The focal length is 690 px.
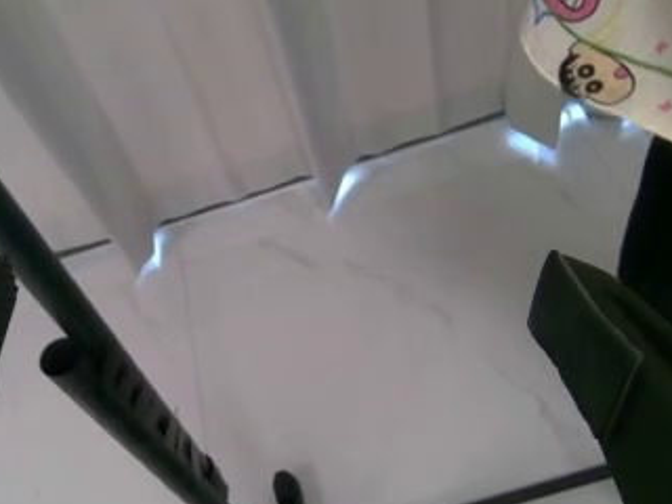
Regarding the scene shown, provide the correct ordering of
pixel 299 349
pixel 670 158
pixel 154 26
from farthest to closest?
1. pixel 299 349
2. pixel 154 26
3. pixel 670 158

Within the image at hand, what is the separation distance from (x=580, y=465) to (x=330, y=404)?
37.4 cm

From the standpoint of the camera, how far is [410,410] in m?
1.10

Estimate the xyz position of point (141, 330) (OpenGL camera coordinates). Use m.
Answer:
(-0.373, -0.152, -1.272)

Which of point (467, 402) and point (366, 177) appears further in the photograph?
point (366, 177)

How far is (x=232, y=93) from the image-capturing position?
1.21 meters

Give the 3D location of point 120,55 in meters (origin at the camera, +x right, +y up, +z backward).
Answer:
(-0.347, 0.318, -1.082)

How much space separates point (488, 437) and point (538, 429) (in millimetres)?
73

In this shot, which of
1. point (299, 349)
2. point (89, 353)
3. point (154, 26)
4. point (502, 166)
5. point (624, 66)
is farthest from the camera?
point (502, 166)

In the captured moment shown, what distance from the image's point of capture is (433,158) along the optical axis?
1.41 meters

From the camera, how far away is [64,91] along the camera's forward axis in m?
1.07

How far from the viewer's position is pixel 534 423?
106.7cm

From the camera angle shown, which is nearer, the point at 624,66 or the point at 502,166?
the point at 624,66

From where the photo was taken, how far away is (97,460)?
1.12 meters

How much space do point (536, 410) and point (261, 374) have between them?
441 millimetres

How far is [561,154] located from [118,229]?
84.7 cm

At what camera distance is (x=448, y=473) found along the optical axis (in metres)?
1.04

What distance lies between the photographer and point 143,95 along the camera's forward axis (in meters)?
1.16

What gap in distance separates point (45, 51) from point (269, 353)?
2.040 ft

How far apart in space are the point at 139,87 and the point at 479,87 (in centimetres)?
64.5

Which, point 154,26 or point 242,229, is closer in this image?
point 154,26

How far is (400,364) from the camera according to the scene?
1.16 meters

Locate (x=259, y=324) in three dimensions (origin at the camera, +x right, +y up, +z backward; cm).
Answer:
(-14.1, -13.3, -124.1)
